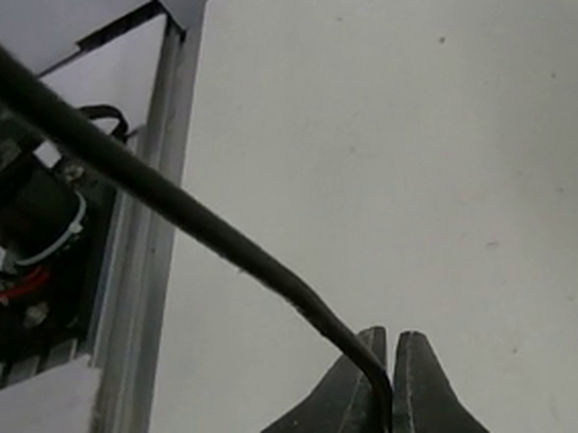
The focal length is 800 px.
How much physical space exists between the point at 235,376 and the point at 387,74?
0.775 feet

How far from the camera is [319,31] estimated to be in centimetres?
63.6

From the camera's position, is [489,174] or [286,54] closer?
[489,174]

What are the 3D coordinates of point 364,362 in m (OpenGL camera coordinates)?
(0.012, -0.023, -0.123)

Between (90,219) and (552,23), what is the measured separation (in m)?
0.345

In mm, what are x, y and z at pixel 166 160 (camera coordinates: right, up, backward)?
(-91, 42, -637)

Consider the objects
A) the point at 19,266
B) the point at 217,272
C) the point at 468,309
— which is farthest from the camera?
the point at 19,266

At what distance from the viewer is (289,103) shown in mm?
587

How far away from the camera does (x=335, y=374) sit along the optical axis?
11.8cm

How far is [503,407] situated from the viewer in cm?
32.4

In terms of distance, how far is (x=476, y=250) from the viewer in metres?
0.392

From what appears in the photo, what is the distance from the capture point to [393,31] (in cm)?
57.9

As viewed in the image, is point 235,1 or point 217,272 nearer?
point 217,272

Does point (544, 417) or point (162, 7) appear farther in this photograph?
point (162, 7)

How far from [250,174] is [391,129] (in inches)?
4.13

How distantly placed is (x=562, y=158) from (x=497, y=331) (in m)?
0.109

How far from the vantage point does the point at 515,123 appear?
441 mm

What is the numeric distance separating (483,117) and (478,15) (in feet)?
0.362

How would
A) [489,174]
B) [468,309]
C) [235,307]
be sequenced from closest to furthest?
[468,309] < [489,174] < [235,307]

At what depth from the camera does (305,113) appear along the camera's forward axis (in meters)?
0.565

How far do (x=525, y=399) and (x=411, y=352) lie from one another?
0.212 metres

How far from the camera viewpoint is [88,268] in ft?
1.852

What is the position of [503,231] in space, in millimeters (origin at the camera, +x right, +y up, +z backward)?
(107, -8, -391)
